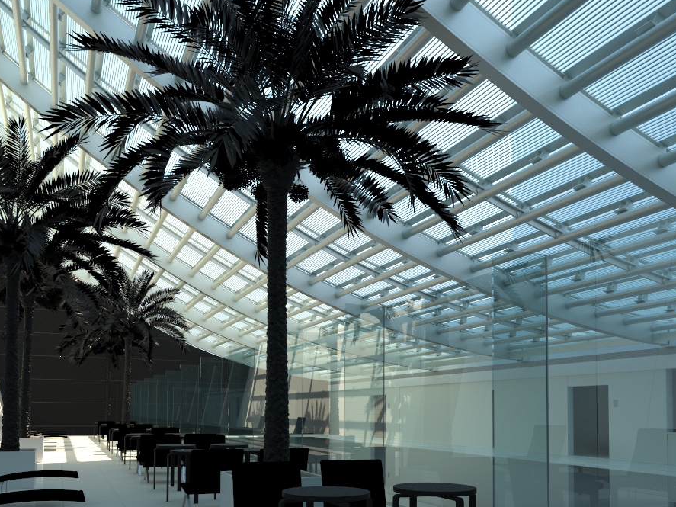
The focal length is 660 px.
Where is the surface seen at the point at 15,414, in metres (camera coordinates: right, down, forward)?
(-5.86, 2.87, 11.61)

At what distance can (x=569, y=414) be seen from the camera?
4911 mm

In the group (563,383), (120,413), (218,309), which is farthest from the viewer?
(120,413)

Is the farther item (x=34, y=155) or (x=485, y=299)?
(x=34, y=155)

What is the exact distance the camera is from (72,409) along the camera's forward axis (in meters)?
34.3

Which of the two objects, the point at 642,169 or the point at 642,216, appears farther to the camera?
the point at 642,216

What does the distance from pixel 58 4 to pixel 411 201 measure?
384 inches

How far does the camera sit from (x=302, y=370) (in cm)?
1036

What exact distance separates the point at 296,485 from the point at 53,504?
189 inches

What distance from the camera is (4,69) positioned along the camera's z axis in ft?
61.4

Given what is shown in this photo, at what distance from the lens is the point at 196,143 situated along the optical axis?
8.59 metres

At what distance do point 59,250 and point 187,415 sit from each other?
22.7 ft

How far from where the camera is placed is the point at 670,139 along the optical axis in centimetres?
1027

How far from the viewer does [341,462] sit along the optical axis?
6.68m

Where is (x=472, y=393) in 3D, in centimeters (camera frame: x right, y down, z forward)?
(126, 128, 608)

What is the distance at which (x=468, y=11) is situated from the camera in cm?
933

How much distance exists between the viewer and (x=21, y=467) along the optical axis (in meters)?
11.0

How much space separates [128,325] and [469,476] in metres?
21.4

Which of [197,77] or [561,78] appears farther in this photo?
[561,78]

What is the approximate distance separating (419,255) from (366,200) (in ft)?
17.9

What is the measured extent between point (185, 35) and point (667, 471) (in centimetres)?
638

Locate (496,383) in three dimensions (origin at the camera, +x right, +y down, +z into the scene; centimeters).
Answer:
(121, 98, 500)

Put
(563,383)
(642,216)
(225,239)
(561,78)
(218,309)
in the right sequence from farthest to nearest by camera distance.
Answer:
1. (218,309)
2. (225,239)
3. (642,216)
4. (561,78)
5. (563,383)
